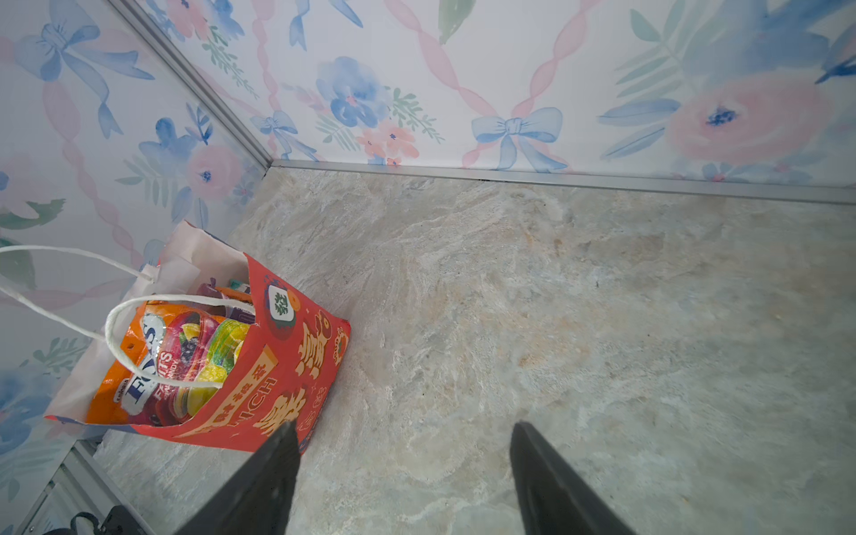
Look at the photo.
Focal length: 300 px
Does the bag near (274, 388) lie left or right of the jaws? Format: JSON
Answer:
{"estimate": "left"}
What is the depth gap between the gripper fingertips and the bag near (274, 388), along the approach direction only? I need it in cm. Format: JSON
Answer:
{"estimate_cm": 16.8}
